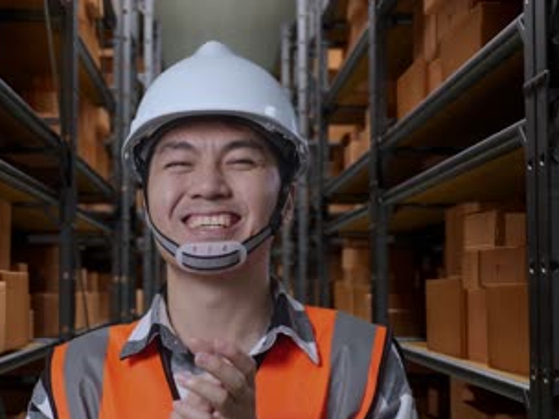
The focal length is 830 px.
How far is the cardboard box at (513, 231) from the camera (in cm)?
276.8
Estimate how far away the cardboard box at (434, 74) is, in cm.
346.3
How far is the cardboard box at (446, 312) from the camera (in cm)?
334.0
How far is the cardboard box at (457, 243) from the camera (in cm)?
356.6
